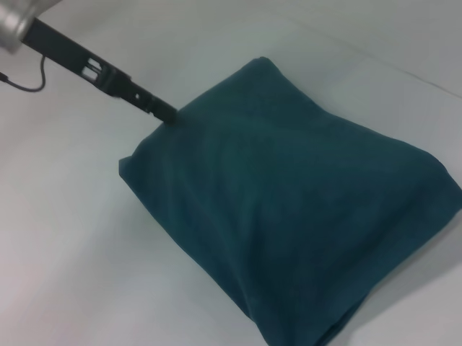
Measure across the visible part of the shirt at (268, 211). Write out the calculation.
Real span ≈ 21.8 cm
Edges: (204, 269), (362, 126)
Apparent span = √((362 - 204)² + (269 - 126)²) = 213 px
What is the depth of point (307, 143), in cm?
45.3
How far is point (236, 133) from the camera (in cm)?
48.2
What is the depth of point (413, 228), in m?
0.38
